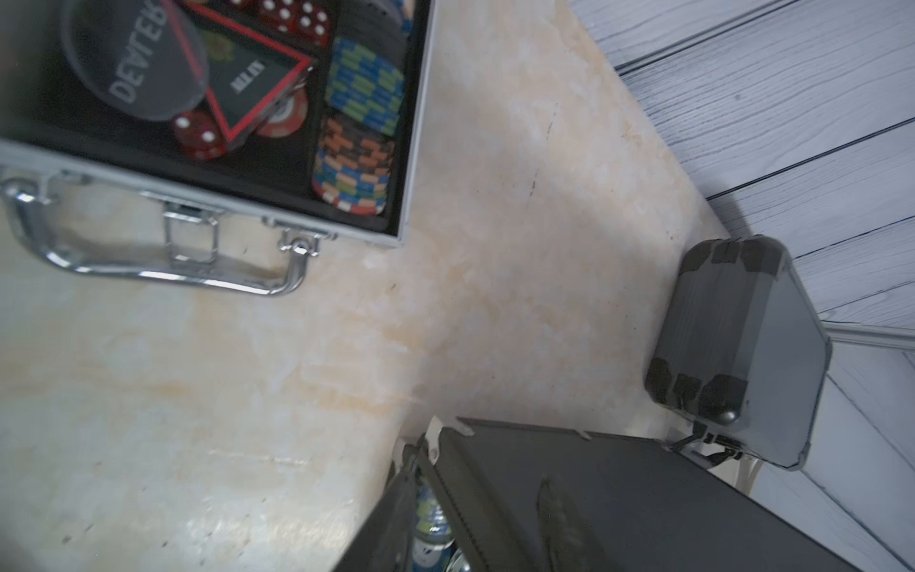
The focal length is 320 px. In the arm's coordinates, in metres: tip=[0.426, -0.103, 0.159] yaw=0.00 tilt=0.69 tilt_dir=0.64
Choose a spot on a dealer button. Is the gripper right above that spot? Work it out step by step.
Dealer button: at (134, 65)
Going straight down, the gripper lands at: (347, 360)
Offset right in the picture ≈ -0.089 m
Offset up in the picture ≈ 0.141 m
Picture right, in the arm's axes = (cos(yaw), sin(yaw)) = (cos(0.00), sin(0.00)) = (1.000, 0.000)
Picture up, in the arm's axes = (-sin(yaw), cos(yaw)) = (0.000, 1.000)
Move = offset right · picture right + offset up · picture up = -0.089 · (1.000, 0.000) + 0.141 · (0.000, 1.000) = (-0.089, 0.141) m
Goal = tip + move = (0.426, -0.103) + (-0.089, 0.141) = (0.337, 0.038) m
Length of the move = √((-0.089)² + 0.141²) = 0.167 m
Lined up (within 0.02 m)? 0.167 ≥ 0.02, so no
